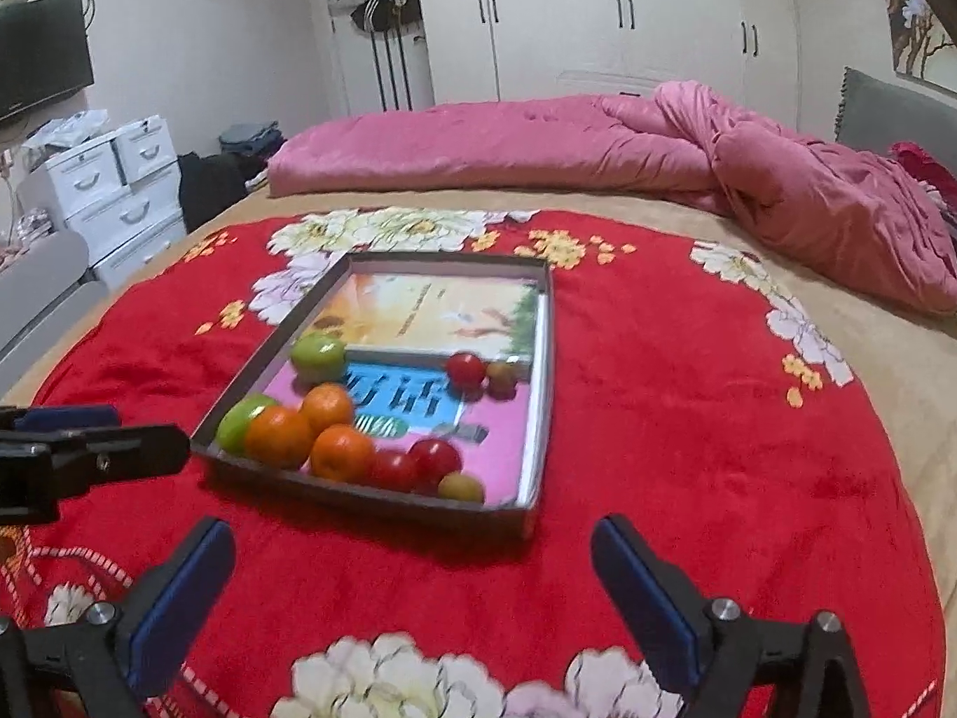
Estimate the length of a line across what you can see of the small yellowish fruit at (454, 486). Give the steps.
Actual size ~ 2.5 cm
Opposite edges: (437, 484), (484, 490)
Size in pixels = sqrt((484 - 437)**2 + (490 - 484)**2) = 47 px
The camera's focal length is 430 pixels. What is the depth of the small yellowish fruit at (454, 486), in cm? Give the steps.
Distance = focal length * actual size / size in pixels = 430 * 2.5 / 47 = 22.9 cm
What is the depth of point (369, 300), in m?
0.420
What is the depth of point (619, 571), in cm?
9.1
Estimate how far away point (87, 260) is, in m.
1.016
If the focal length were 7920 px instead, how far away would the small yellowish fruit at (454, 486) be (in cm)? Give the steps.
Distance = focal length * actual size / size in pixels = 7920 * 2.5 / 47 = 421.3 cm
